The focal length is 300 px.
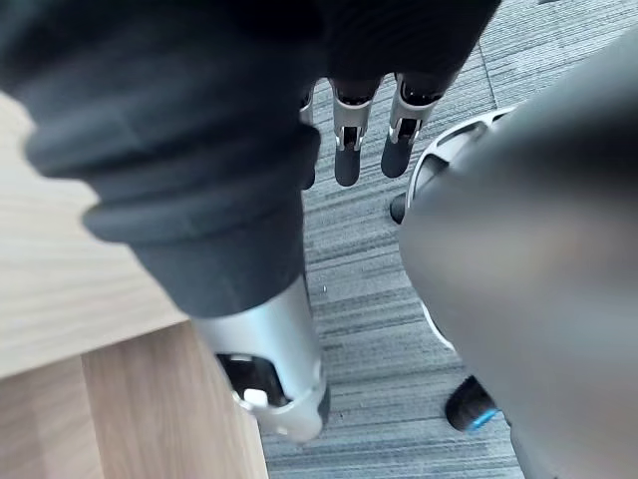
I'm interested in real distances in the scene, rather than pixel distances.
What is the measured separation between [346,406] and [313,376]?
59.7cm

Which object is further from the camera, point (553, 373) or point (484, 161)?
point (484, 161)

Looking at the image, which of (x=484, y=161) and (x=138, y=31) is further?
(x=484, y=161)

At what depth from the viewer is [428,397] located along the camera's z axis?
0.567 m

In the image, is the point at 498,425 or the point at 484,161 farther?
the point at 498,425

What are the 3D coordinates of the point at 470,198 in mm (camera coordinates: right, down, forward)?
(57, -19, 108)

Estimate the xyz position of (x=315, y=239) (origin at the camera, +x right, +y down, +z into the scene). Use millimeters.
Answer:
(12, -23, 622)

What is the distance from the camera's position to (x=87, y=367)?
0.675 meters

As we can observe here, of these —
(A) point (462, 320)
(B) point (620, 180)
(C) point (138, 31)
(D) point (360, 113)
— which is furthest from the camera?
(D) point (360, 113)

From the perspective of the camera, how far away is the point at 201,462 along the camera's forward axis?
60.4 centimetres

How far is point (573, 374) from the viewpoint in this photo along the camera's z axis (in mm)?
64

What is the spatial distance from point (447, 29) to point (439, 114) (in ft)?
1.918

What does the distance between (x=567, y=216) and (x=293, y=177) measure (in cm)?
5.7

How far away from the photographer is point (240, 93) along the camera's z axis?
4.2 cm

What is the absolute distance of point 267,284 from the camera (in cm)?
6.0

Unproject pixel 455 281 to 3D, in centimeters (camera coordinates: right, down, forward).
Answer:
(5.1, 1.1, 10.6)

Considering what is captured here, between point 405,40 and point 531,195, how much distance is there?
0.179ft

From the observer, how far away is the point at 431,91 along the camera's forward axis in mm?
118

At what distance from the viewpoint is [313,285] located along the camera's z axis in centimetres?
62.3

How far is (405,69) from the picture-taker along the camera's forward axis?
75mm

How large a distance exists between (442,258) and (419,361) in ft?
1.721

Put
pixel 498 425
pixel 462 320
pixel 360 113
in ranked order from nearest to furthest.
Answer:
1. pixel 462 320
2. pixel 360 113
3. pixel 498 425

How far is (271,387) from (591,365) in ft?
0.224
